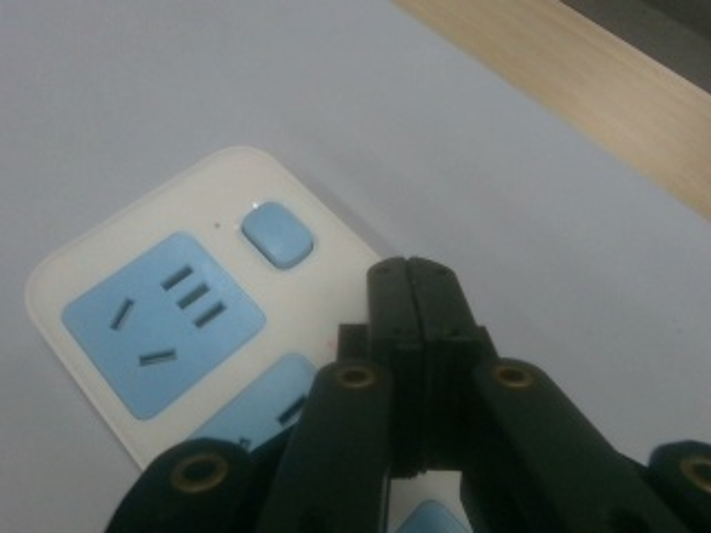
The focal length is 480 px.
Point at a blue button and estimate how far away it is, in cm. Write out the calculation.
Position in the image: (276, 234)
Edge pixels: (261, 252), (294, 219)
Span in the image = √((294 − 261)² + (252 − 219)²) = 47 px
Real span ≈ 1.2 cm
Distance from the camera = focal length × real span ÷ span in the image = 480 × 1.2 ÷ 47 = 12.3 cm
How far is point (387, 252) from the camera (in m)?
0.159
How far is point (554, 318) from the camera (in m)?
0.155
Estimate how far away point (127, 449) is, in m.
0.099
